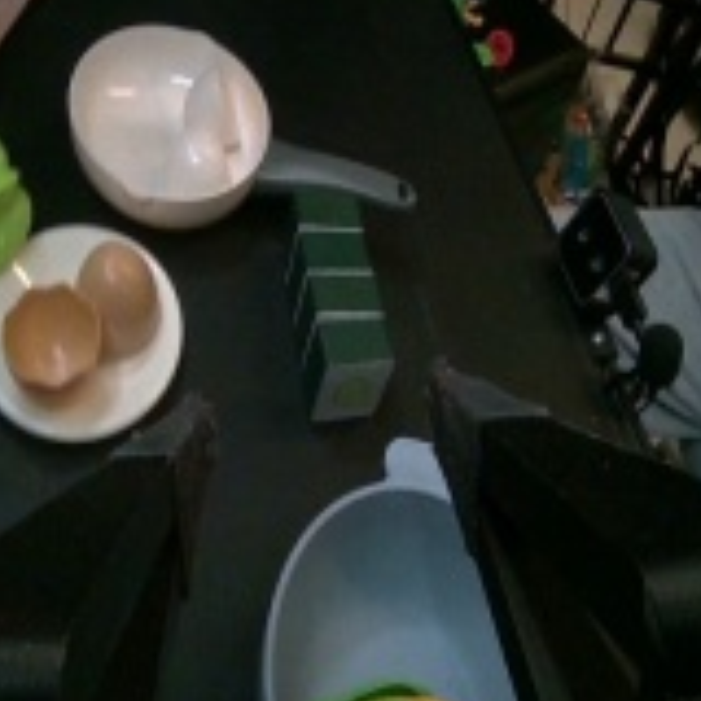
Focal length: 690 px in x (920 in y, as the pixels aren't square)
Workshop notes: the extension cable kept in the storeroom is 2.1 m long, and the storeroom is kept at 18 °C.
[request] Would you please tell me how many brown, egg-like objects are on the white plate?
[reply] Two egg-like objects.
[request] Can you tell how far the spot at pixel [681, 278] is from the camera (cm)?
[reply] roughly 74.3 centimeters
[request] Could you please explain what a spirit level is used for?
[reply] A spirit level is used to check whether a surface is perfectly horizontal or vertical.
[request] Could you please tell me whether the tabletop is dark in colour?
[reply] Yes, it is.
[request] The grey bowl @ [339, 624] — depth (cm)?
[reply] roughly 28.7 centimeters
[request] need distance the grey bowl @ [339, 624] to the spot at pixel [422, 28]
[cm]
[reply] roughly 38.3 centimeters
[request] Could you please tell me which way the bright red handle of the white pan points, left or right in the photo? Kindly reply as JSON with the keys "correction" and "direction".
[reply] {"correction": "The pan's handle is grey, not bright red.", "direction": "right"}
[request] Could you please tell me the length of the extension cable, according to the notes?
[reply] 2.1 m.
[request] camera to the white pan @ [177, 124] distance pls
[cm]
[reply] roughly 40.3 centimeters
